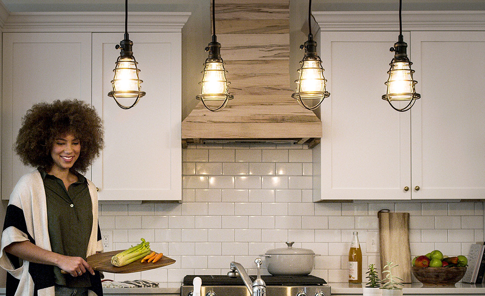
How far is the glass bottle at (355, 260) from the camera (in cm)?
378.9
